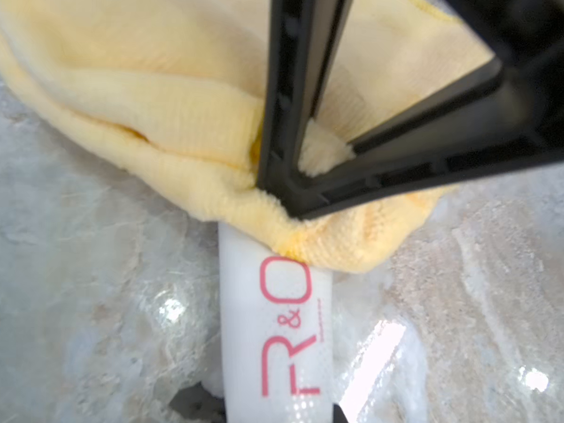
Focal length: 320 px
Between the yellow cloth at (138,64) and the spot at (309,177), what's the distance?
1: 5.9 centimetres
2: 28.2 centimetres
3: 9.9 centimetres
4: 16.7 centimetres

1

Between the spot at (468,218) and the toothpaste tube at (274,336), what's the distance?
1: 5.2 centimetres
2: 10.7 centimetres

2

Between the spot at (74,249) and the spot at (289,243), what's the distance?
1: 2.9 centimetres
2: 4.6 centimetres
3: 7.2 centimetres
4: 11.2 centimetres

3

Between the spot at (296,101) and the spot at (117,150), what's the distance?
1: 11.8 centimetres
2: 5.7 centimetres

2

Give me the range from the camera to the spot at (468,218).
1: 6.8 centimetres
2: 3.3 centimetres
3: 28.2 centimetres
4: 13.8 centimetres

4

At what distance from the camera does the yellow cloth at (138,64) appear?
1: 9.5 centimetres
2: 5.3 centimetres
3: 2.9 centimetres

1

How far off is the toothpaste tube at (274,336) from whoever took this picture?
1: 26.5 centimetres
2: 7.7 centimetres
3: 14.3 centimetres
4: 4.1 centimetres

2

